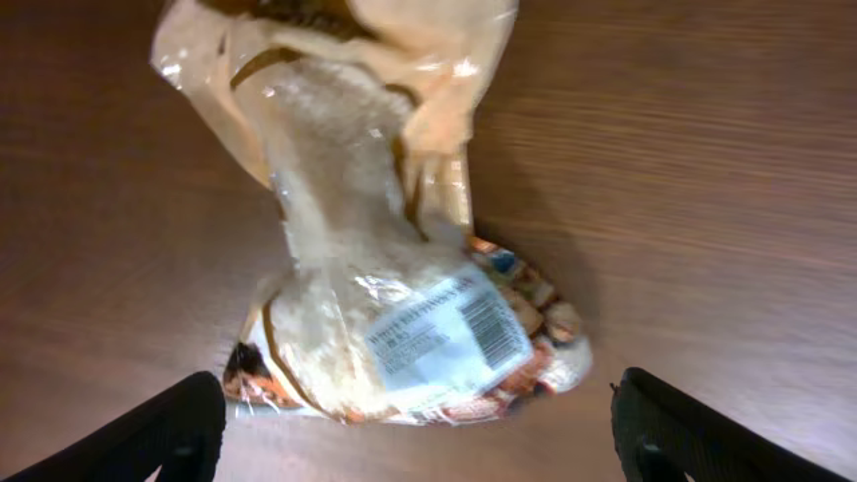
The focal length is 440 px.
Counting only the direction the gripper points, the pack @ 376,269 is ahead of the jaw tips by 5.0 cm.
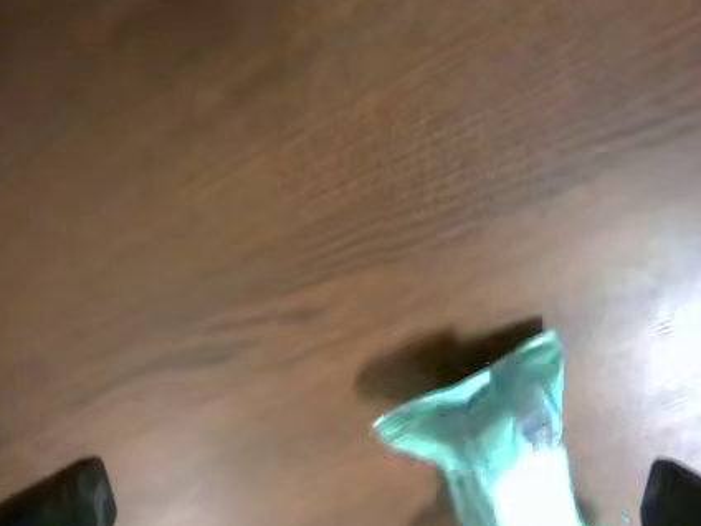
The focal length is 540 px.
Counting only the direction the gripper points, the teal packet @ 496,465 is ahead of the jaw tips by 8.8 cm.
